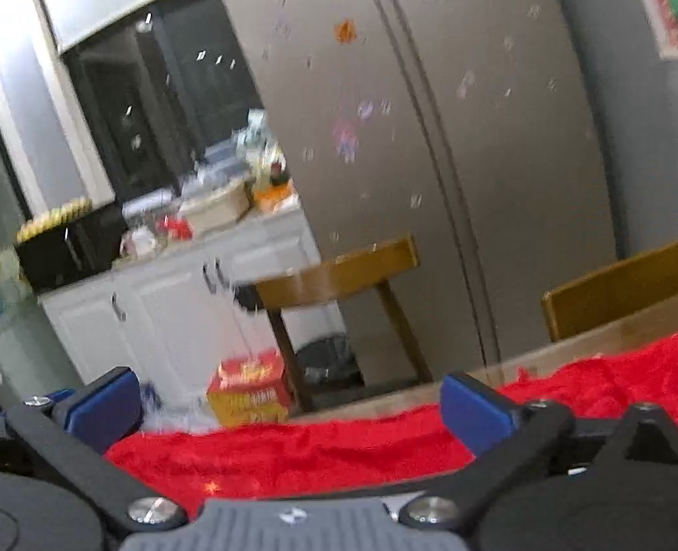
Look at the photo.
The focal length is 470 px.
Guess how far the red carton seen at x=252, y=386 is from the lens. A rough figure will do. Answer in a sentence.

From where the picture was taken, the red carton seen at x=252, y=386 is about 6 feet away.

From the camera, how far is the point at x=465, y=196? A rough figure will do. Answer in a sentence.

The range from the camera to the point at x=465, y=196 is 4 feet.

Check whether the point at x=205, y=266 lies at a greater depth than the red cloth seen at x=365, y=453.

Yes

